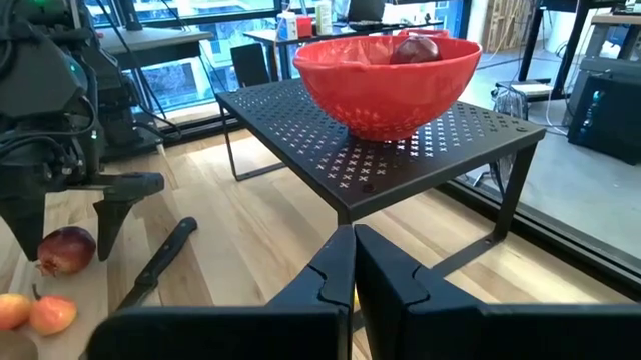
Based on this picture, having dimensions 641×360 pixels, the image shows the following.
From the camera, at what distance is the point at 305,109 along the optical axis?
0.365 metres

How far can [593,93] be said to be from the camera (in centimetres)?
221.2

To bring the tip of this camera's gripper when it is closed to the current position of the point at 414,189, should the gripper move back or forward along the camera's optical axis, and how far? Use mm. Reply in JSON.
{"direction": "forward", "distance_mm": 117}

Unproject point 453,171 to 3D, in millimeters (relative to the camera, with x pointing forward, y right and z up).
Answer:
(243, 94, 7)

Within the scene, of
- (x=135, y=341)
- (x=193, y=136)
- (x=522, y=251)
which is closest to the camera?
(x=135, y=341)

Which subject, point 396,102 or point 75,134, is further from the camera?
point 75,134

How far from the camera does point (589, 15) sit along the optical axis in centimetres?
252.8

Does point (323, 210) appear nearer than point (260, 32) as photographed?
Yes

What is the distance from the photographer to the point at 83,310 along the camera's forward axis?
30.7cm

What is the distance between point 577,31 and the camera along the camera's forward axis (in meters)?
2.580

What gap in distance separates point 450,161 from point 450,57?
0.110m

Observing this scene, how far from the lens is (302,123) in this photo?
32.8 cm

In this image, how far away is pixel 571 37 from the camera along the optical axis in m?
2.624

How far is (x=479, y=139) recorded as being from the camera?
0.277m

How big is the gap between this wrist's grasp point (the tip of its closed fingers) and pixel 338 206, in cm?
10.2

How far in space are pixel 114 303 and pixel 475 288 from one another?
0.349 m

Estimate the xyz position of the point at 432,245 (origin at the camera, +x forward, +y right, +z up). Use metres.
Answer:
(0.363, 0.117, -0.073)

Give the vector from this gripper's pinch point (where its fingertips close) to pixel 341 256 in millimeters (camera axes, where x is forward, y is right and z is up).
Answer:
(-30, -7, 0)

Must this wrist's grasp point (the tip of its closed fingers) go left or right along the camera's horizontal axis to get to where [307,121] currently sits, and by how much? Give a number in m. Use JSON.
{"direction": "left", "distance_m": 0.030}

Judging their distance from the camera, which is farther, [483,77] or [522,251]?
[483,77]

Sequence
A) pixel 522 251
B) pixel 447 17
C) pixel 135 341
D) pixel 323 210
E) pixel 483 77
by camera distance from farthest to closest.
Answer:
pixel 447 17, pixel 483 77, pixel 323 210, pixel 522 251, pixel 135 341

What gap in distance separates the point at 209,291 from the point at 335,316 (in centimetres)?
32.4

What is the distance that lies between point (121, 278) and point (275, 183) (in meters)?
0.231

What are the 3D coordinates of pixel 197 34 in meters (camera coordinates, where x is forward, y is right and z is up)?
(0.974, -0.390, 0.441)

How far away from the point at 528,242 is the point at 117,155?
645 millimetres

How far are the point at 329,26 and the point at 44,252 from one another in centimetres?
231.9

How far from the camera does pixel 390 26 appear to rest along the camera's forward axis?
99.37 inches
